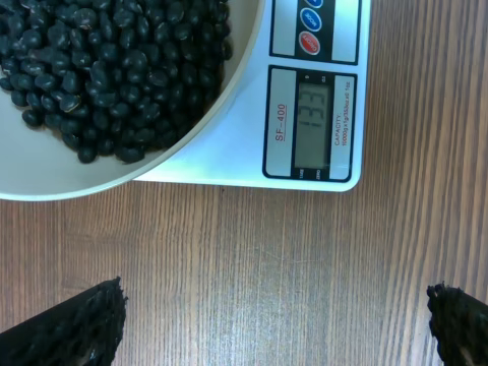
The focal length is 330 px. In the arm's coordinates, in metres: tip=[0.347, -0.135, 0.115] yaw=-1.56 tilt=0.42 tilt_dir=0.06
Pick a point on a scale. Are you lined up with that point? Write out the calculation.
Scale: at (283, 143)
Going straight down, the gripper lands at: (288, 228)
Offset right in the image: about -0.003 m
Offset up in the image: about 0.055 m
Image right, in the arm's axes = (cos(yaw), sin(yaw)) = (cos(-1.56), sin(-1.56)) = (0.011, -1.000)
Image up, in the arm's axes = (-sin(yaw), cos(yaw)) = (1.000, 0.011)
Move = offset right * image right + offset up * image up = -0.003 * (0.011, -1.000) + 0.055 * (1.000, 0.011) = (0.055, 0.004) m
New position = tip + move = (0.347, -0.135) + (0.055, 0.004) = (0.402, -0.131) m
Length of the move = sqrt(0.055^2 + 0.004^2) = 0.055 m
Lined up (within 0.02 m)? 0.055 >= 0.02, so no
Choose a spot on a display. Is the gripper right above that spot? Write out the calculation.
Display: at (310, 156)
Going straight down, the gripper lands at: (288, 228)
Offset right in the image: about 0.013 m
Offset up in the image: about 0.048 m
Image right, in the arm's axes = (cos(yaw), sin(yaw)) = (cos(-1.56), sin(-1.56)) = (0.011, -1.000)
Image up, in the arm's axes = (-sin(yaw), cos(yaw)) = (1.000, 0.011)
Move = offset right * image right + offset up * image up = 0.013 * (0.011, -1.000) + 0.048 * (1.000, 0.011) = (0.048, -0.012) m
New position = tip + move = (0.347, -0.135) + (0.048, -0.012) = (0.395, -0.147) m
Length of the move = sqrt(0.048^2 + (-0.012)^2) = 0.049 m
Lined up (within 0.02 m)? 0.049 >= 0.02, so no
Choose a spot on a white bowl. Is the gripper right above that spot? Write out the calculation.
White bowl: at (18, 166)
Going straight down, the gripper lands at: (288, 228)
Offset right in the image: about -0.119 m
Offset up in the image: about 0.038 m
Image right, in the arm's axes = (cos(yaw), sin(yaw)) = (cos(-1.56), sin(-1.56)) = (0.011, -1.000)
Image up, in the arm's axes = (-sin(yaw), cos(yaw)) = (1.000, 0.011)
Move = offset right * image right + offset up * image up = -0.119 * (0.011, -1.000) + 0.038 * (1.000, 0.011) = (0.037, 0.119) m
New position = tip + move = (0.347, -0.135) + (0.037, 0.119) = (0.384, -0.016) m
Length of the move = sqrt(0.037^2 + 0.119^2) = 0.125 m
Lined up (within 0.02 m)? 0.125 >= 0.02, so no
